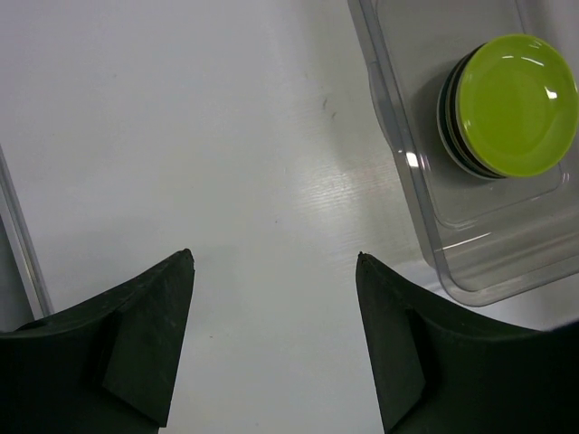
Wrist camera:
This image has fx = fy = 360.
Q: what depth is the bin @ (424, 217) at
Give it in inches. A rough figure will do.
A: 17
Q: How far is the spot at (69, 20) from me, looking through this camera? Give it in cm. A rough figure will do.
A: 37
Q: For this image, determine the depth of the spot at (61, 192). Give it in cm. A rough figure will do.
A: 38
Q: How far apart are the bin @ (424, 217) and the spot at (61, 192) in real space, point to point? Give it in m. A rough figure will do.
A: 0.41
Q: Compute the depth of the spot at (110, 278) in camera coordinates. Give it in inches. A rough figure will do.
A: 15
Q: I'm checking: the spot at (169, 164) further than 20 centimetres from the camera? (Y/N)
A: Y
